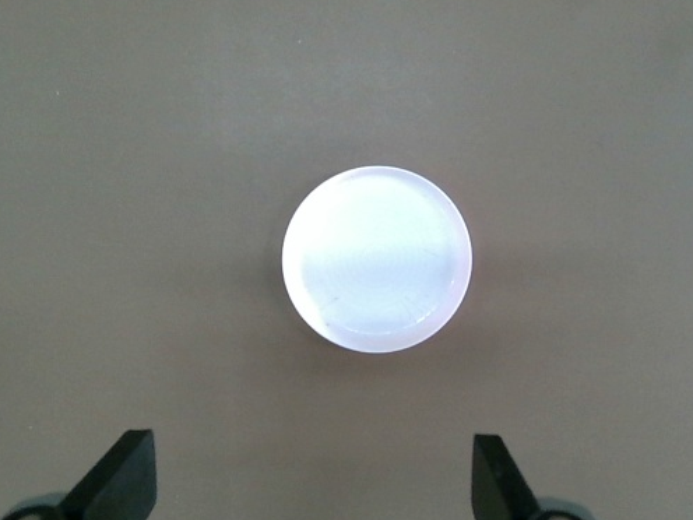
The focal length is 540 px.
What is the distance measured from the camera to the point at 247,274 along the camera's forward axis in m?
0.545

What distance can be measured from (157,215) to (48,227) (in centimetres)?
11.1

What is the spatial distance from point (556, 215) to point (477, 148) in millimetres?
104

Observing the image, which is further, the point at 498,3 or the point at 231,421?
the point at 231,421

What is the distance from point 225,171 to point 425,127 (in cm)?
19.9

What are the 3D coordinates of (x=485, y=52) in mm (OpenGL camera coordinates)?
(132, 198, -507)

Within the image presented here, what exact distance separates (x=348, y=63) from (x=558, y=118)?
8.23 inches

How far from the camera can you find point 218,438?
1.879 ft

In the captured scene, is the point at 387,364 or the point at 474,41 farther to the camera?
the point at 387,364

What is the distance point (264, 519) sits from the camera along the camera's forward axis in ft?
1.923

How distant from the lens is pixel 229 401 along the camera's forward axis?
0.566 metres

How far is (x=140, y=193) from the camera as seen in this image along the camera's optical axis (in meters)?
0.534

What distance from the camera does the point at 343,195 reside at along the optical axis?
523mm

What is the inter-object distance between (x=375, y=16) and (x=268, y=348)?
0.342 meters

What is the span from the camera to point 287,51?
0.510 m

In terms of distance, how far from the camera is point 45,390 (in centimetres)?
56.8

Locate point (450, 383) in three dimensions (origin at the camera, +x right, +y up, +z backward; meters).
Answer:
(0.108, -0.128, -0.560)

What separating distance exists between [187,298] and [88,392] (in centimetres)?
14.8

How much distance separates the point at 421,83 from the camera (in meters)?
0.513

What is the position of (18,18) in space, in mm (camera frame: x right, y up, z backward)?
(-311, 229, -509)
